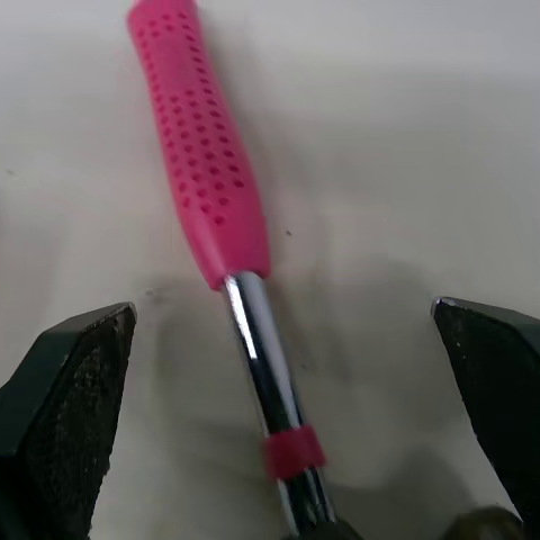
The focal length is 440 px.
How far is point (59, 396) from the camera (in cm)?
6.3
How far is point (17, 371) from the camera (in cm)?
6.6
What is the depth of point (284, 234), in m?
0.116
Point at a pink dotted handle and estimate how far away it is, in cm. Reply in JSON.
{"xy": [213, 182], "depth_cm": 11.1}
